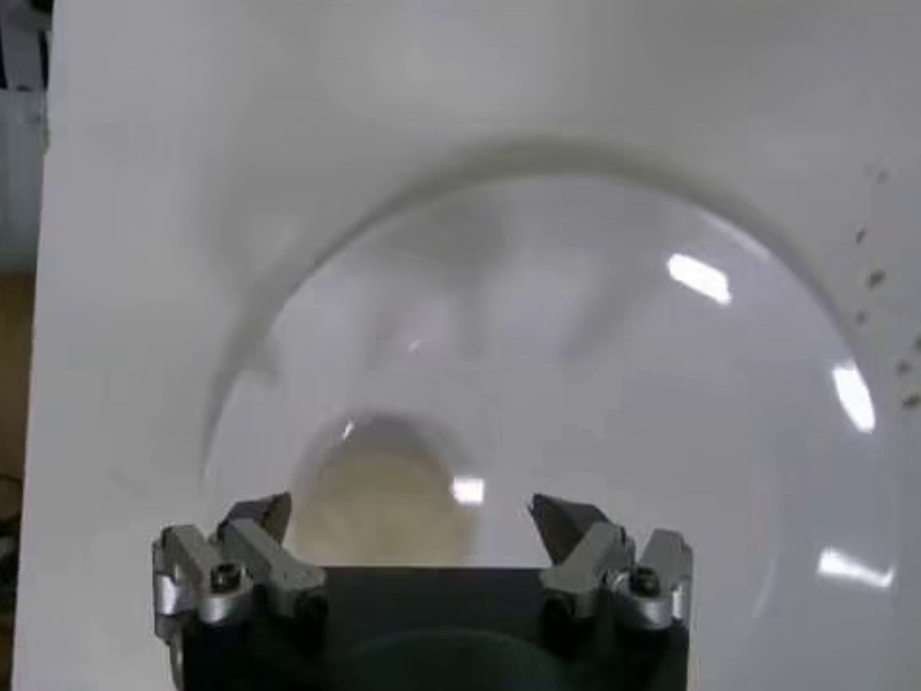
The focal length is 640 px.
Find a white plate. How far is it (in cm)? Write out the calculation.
Pixel: (555, 317)
Opposite edges: (293, 294), (897, 538)
Span in pixels = √((897 − 293)² + (538 − 294)²) = 651 px
Real span ≈ 31.2 cm
Distance = focal length × real span ÷ span in pixels = 640 × 31.2 ÷ 651 = 30.7 cm
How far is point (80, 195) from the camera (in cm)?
29.6
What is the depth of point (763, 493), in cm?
30.9
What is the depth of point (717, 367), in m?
0.303
